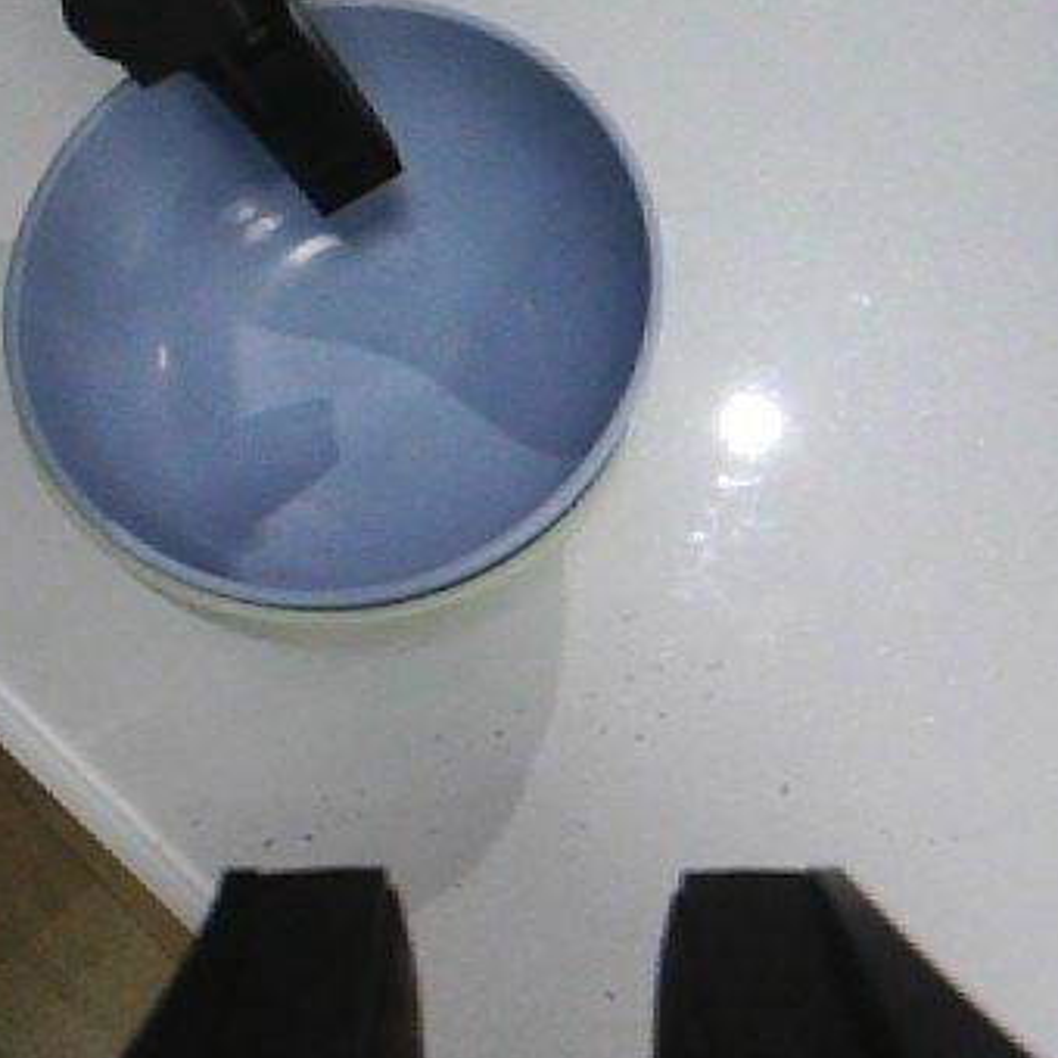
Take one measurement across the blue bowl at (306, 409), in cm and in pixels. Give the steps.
Actual span ~ 13.4 cm
Opposite edges: (33, 440), (640, 190)
Span in pixels = sqrt((640 - 33)**2 + (440 - 190)**2) = 656 px
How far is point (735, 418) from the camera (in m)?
0.390
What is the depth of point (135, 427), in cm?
34.7
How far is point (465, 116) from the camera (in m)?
0.344
